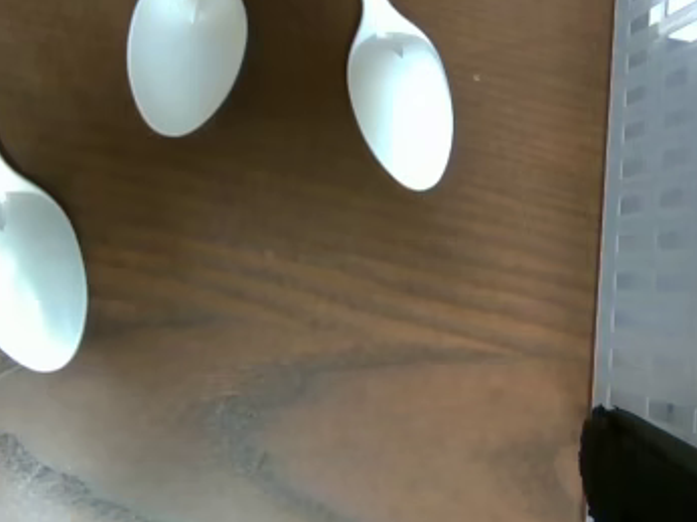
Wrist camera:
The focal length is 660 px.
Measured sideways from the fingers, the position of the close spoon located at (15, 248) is 77 mm left.
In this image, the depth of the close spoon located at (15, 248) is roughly 200 mm.
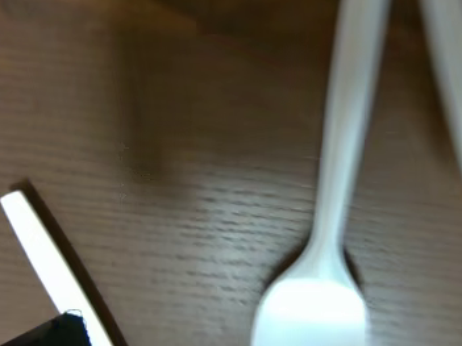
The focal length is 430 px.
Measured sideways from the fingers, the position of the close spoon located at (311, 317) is 10 mm right.
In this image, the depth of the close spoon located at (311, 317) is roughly 138 mm.
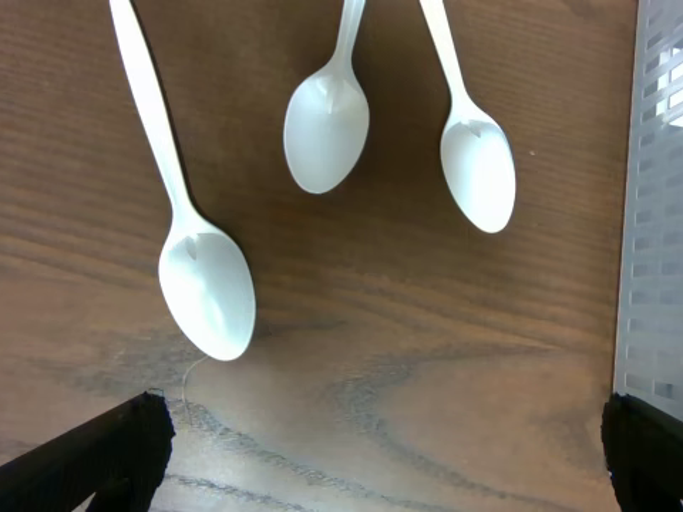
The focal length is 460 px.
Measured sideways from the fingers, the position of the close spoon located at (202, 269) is 77 mm left.
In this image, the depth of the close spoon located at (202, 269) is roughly 198 mm.
